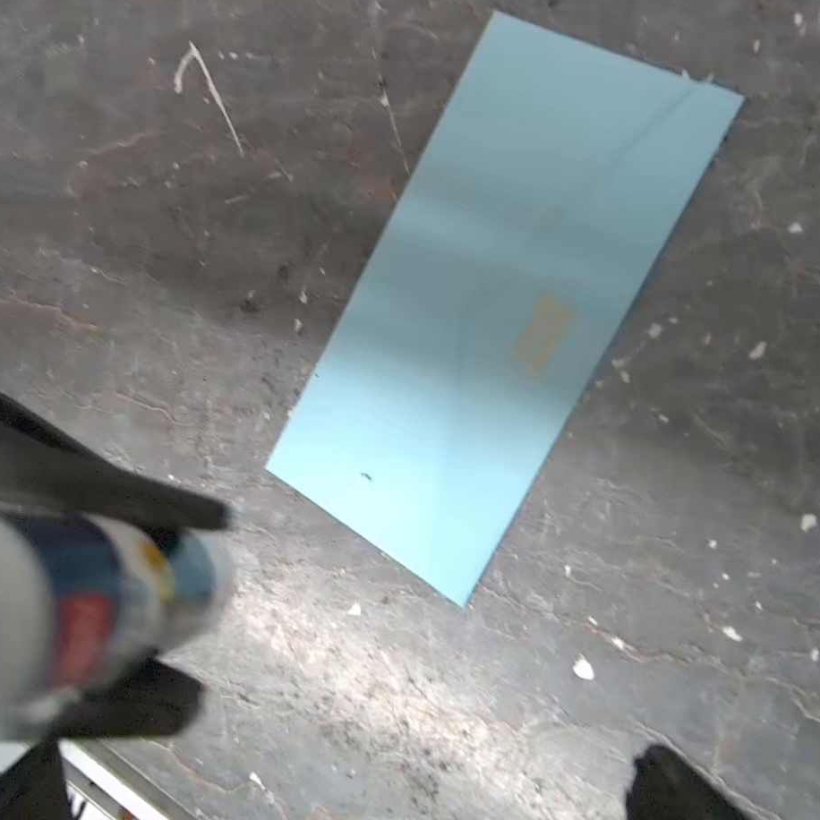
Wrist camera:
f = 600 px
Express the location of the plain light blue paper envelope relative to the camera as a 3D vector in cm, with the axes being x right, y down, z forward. (6.6, -5.1, 25.9)
